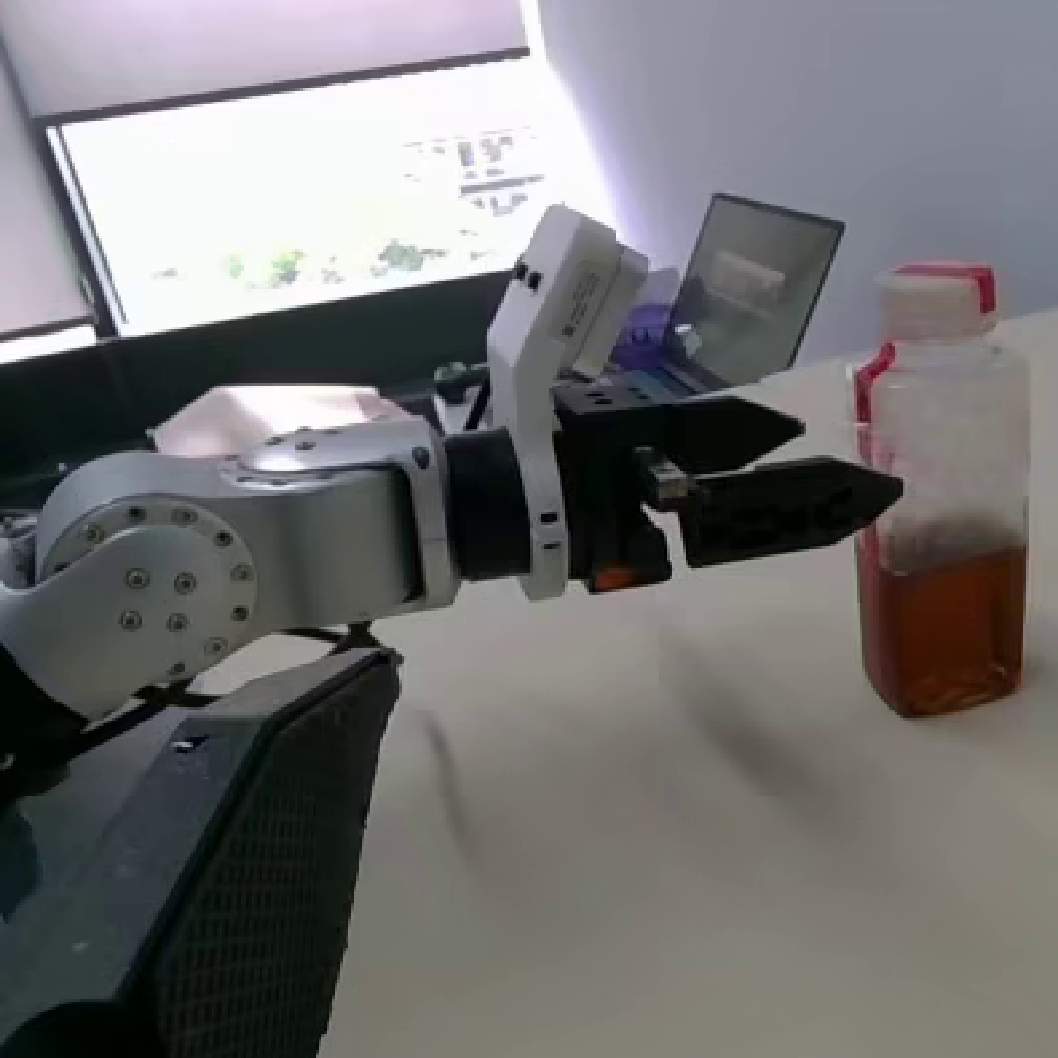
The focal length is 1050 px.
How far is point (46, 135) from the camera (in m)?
1.41
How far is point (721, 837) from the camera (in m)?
0.35
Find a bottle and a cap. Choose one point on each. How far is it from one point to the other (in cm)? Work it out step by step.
Bottle: at (941, 400), depth ≈ 34.9 cm
Cap: at (930, 301), depth ≈ 34.5 cm
Gap in the image plane ≈ 3.3 cm
Depth gap = 34.9 - 34.5 = 0.4 cm
Total distance = sqrt(gap in the image plane^2 + depth gap^2) = sqrt(3.3^2 + 0.4^2) = 3.3 cm
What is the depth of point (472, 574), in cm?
33.7
